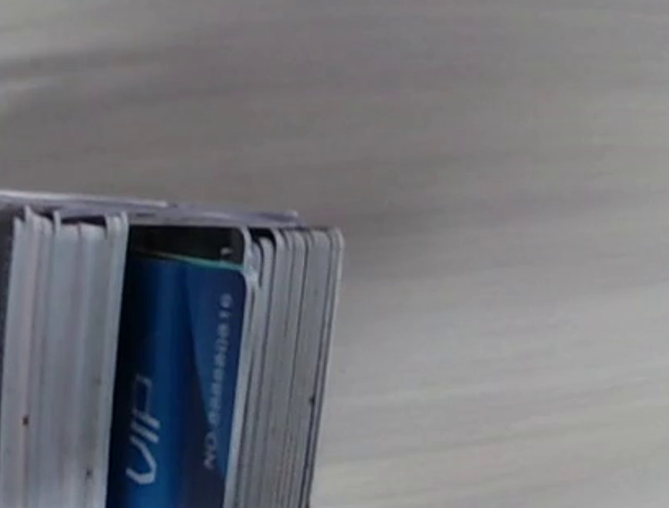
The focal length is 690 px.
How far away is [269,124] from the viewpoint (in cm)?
18.1

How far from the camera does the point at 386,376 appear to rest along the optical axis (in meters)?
0.186

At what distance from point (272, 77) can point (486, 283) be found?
81mm

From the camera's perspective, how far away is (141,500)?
11.6 cm

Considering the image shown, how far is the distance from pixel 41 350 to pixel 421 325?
0.107 meters

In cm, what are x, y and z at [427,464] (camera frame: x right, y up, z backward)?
(2.7, -5.9, -18.7)

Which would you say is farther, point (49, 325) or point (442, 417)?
point (442, 417)

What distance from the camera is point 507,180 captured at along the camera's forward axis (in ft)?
0.627

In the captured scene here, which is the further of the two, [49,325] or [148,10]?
[148,10]

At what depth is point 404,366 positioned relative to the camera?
0.186 m

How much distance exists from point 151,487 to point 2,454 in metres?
0.027

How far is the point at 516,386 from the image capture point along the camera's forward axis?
0.191 metres

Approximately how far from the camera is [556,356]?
193mm

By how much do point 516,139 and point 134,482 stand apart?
5.41 inches

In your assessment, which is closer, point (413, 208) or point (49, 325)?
point (49, 325)

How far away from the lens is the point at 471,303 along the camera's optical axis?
18.9cm

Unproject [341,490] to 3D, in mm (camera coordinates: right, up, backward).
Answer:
(3, -65, -184)

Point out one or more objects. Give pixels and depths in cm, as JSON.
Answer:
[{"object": "blue card", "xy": [162, 494], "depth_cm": 11.0}]
